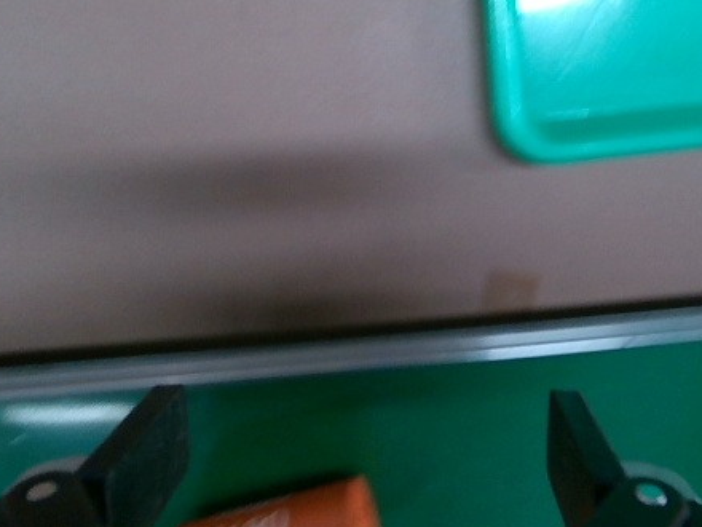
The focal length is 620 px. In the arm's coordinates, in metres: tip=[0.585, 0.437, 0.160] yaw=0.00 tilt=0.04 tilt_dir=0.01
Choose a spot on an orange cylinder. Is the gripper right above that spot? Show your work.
Orange cylinder: pixel (326, 523)
Spot straight below the gripper: (378, 259)
Gap right in the picture ≈ -0.023 m
Gap up in the picture ≈ -0.090 m
Picture right, in the arm's axes = (cos(yaw), sin(yaw)) = (cos(0.00), sin(0.00)) = (1.000, 0.000)
Picture up, in the arm's axes = (-sin(yaw), cos(yaw)) = (0.000, 1.000)
Move = gap right × picture right + gap up × picture up = -0.023 × (1.000, 0.000) + (-0.090) × (0.000, 1.000) = (-0.023, -0.090) m
Target = tip + move = (0.585, 0.437) + (-0.023, -0.090) = (0.562, 0.347) m
Length of the move = √((-0.023)² + (-0.090)²) = 0.093 m
Lined up (within 0.02 m)? 0.093 ≥ 0.02, so no
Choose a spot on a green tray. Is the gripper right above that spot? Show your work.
Green tray: pixel (662, 18)
Spot straight below the gripper: (378, 259)
Gap right in the picture ≈ 0.148 m
Gap up in the picture ≈ 0.124 m
Picture right, in the arm's axes = (cos(yaw), sin(yaw)) = (cos(0.00), sin(0.00)) = (1.000, 0.000)
Picture up, in the arm's axes = (-sin(yaw), cos(yaw)) = (0.000, 1.000)
Move = gap right × picture right + gap up × picture up = 0.148 × (1.000, 0.000) + 0.124 × (0.000, 1.000) = (0.148, 0.124) m
Target = tip + move = (0.585, 0.437) + (0.148, 0.124) = (0.733, 0.561) m
Length of the move = √(0.148² + 0.124²) = 0.193 m
Lined up (within 0.02 m)? 0.193 ≥ 0.02, so no
